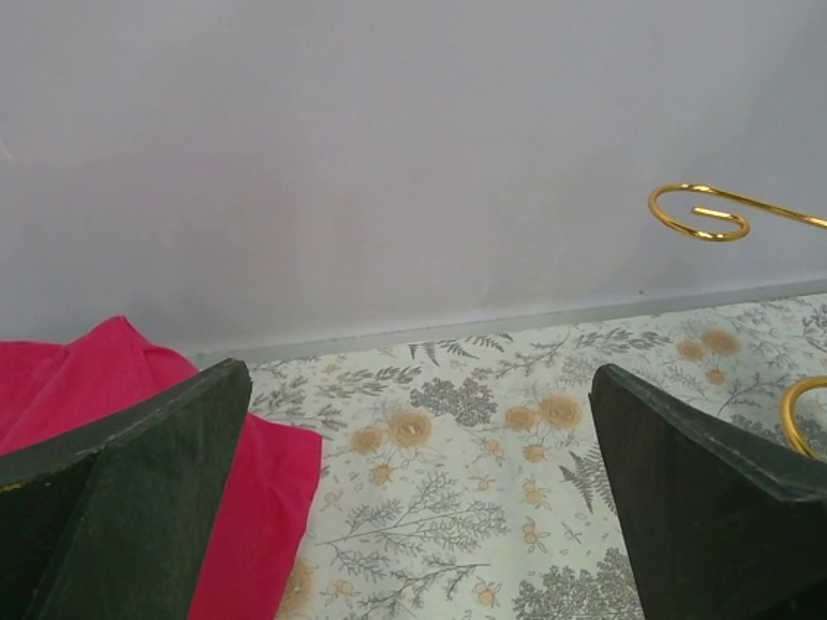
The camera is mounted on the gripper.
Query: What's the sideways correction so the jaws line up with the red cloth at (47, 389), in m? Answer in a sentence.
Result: I need to move sideways to line up with the red cloth at (47, 389), and the move is 0.264 m to the left.
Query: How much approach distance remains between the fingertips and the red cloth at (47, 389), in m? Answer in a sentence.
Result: Looking down the gripper's axis, the fingertips are behind the red cloth at (47, 389) by 0.129 m.
